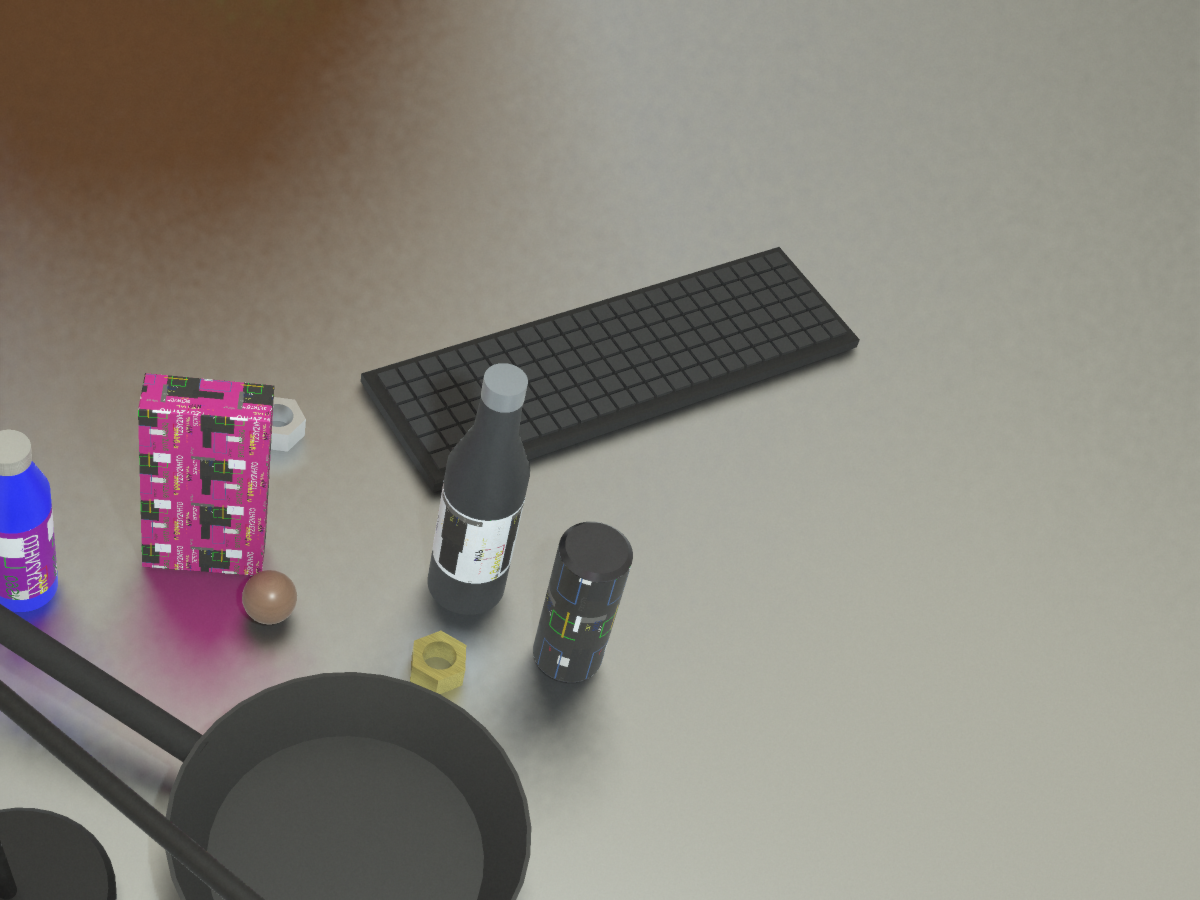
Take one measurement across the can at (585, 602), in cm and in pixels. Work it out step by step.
Real span ≈ 5.1 cm
Endpoints: (547, 591), (616, 612)
Span in the image = √((616 - 547)² + (612 - 591)²) = 72 px
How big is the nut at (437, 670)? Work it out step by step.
Real span ≈ 4.7 cm
Endpoints: (436, 692), (440, 631)
Span in the image = √((440 - 436)² + (692 - 631)²) = 61 px
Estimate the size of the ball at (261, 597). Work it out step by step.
Real span ≈ 3.9 cm
Endpoints: (242, 597), (296, 597)
Span in the image = 296 - 242 = 54 px
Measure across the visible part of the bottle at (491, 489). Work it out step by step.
Real span ≈ 5.8 cm
Endpoints: (444, 481), (525, 495)
Span in the image = √((525 - 444)² + (495 - 481)²) = 82 px
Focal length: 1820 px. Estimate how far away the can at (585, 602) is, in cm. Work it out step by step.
Distance from the camera = focal length · real span / span in the image = 1820 · 5.1 / 72 = 128.9 cm
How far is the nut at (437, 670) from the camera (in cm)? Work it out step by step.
Distance from the camera = focal length · real span / span in the image = 1820 · 4.7 / 61 = 140.2 cm
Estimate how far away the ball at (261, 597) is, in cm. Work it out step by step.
Distance from the camera = focal length · real span / span in the image = 1820 · 3.9 / 54 = 131.4 cm
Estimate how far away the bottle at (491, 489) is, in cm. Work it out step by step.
Distance from the camera = focal length · real span / span in the image = 1820 · 5.8 / 82 = 128.7 cm
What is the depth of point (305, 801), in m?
1.249
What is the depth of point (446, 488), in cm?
129.8
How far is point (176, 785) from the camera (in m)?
1.195
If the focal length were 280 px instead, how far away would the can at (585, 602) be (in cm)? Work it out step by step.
Distance from the camera = focal length · real span / span in the image = 280 · 5.1 / 72 = 19.8 cm
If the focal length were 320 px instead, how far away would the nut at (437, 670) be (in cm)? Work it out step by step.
Distance from the camera = focal length · real span / span in the image = 320 · 4.7 / 61 = 24.7 cm
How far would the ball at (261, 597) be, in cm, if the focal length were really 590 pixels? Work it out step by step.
Distance from the camera = focal length · real span / span in the image = 590 · 3.9 / 54 = 42.6 cm
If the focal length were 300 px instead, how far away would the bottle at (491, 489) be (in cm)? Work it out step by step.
Distance from the camera = focal length · real span / span in the image = 300 · 5.8 / 82 = 21.2 cm
